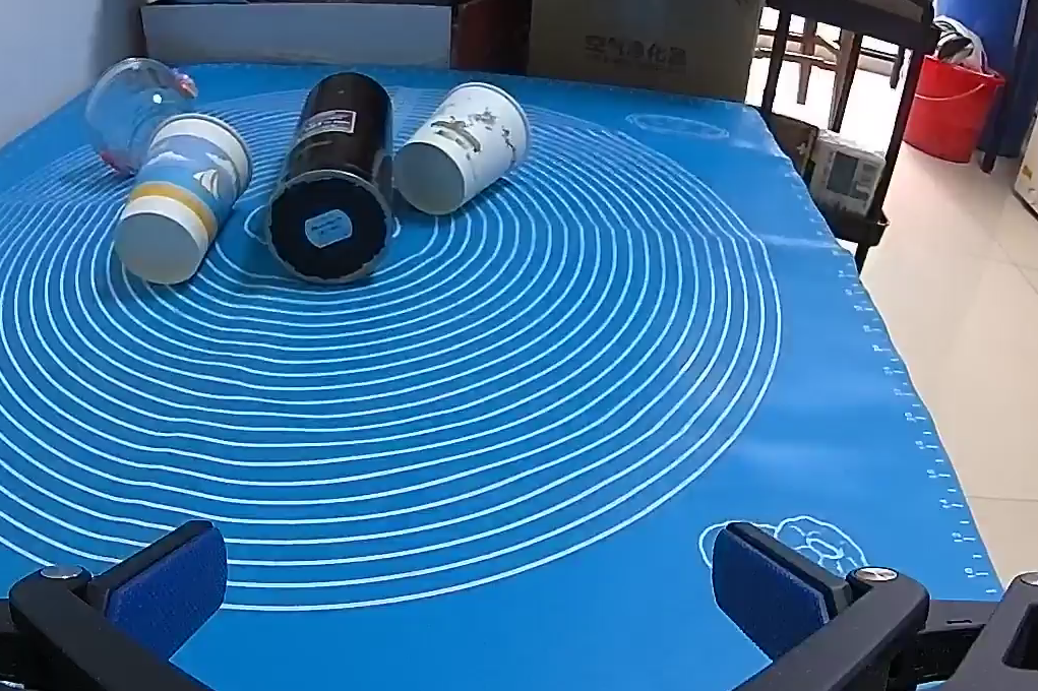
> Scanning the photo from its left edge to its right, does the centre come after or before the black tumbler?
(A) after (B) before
A
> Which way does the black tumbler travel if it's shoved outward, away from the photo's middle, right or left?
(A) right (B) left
B
